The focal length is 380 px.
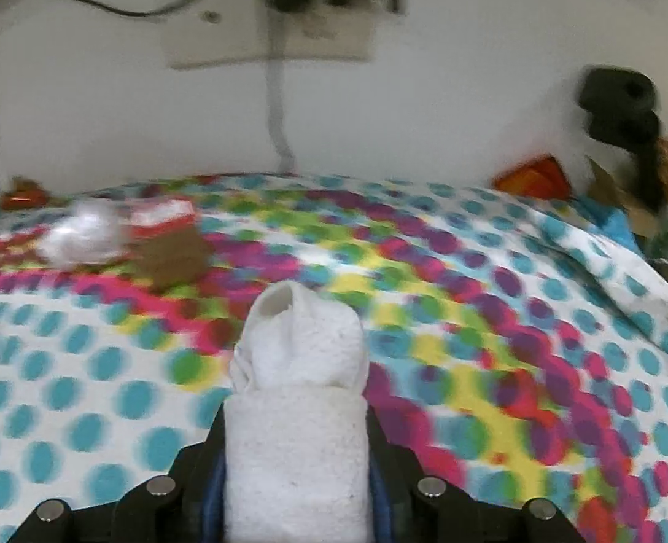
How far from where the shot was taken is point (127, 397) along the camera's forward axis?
0.558 feet

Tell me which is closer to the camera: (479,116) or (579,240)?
(579,240)

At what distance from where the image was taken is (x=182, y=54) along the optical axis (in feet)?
0.890

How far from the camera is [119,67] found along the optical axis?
10.75 inches

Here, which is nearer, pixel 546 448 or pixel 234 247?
pixel 546 448

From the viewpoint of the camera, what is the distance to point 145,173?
34.8cm

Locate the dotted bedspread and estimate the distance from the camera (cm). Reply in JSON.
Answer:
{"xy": [485, 380], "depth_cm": 18.8}

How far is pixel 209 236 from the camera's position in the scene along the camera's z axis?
0.279 meters

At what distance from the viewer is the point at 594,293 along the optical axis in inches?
9.75

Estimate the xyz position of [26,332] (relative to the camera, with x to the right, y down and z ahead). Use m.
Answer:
(-0.214, 0.037, 0.197)

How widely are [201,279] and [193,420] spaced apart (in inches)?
4.13

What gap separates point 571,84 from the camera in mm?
280

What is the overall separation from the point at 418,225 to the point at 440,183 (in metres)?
0.084

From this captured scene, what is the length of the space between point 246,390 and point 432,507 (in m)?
0.061

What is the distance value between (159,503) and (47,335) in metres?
0.209

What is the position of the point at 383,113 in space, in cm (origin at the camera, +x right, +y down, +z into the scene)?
(4.6, -14.2, 31.7)

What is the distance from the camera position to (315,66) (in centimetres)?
28.9

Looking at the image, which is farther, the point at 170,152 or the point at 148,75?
the point at 170,152
